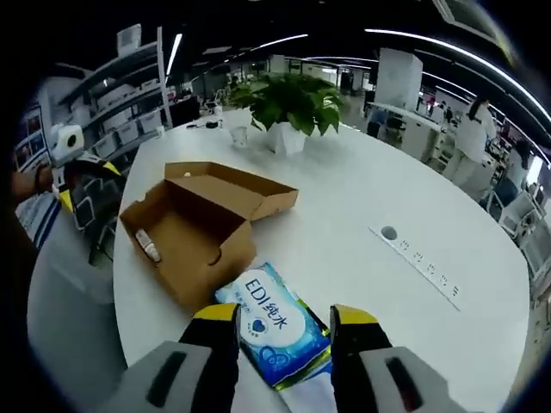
camera range to the spot at column 361, row 286 - 28 centimeters
measured distance the spot at column 361, row 286 to the spot at column 296, row 366 - 17 centimeters
measured depth of the spot at column 371, row 219 - 39 centimeters
depth to the spot at column 271, row 347 - 16 centimeters
